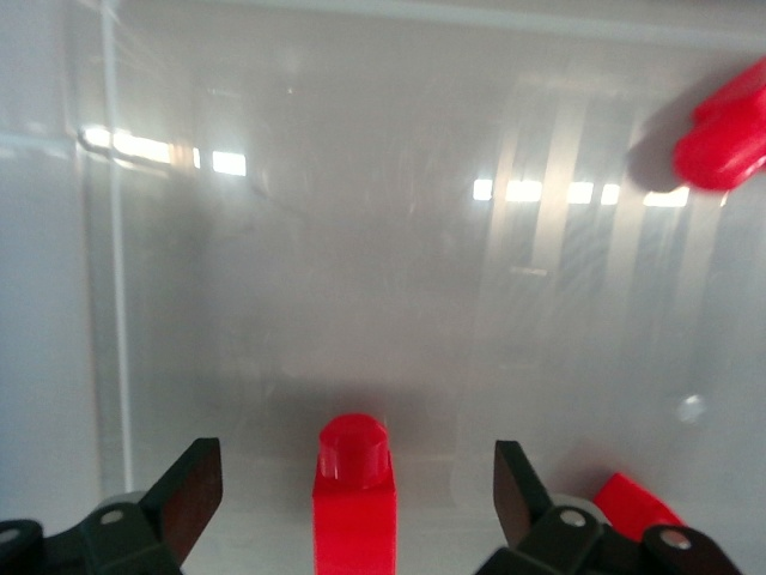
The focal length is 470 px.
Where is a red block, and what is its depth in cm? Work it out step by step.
Location: (356, 504)
Edges: (312, 494), (396, 494)
Size in pixels = 396 - 312 = 84 px
Actual size ≈ 3.1 cm
Distance from the camera = focal length × actual size / size in pixels = 470 × 3.1 / 84 = 17.3 cm
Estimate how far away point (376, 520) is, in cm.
16.9
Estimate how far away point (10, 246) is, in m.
0.178
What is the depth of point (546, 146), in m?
0.182
